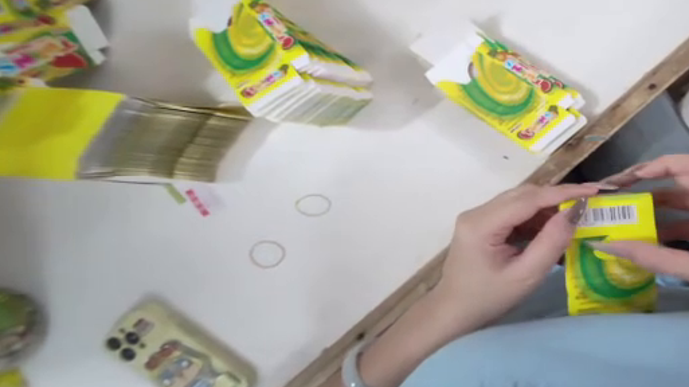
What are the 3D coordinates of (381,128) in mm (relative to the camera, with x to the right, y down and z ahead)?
(32, -79, 417)

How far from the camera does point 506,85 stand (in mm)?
330

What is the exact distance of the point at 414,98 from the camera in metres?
0.399

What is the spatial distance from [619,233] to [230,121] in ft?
1.200

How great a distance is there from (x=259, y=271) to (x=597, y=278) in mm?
353

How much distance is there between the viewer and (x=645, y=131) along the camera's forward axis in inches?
12.59

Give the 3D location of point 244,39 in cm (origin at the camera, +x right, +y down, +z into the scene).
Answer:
(-7.9, -16.5, 37.9)

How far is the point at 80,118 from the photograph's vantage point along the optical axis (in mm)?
459

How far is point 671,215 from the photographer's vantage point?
9.17 inches

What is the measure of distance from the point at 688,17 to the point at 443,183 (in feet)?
0.975

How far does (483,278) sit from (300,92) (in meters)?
0.228

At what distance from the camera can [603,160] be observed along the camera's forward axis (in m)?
0.341

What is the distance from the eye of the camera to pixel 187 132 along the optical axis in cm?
45.8

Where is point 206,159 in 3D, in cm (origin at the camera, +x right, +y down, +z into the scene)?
(-11.8, -4.6, 47.8)

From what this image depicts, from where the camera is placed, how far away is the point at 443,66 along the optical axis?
0.356 metres

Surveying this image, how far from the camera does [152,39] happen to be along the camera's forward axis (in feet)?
1.669
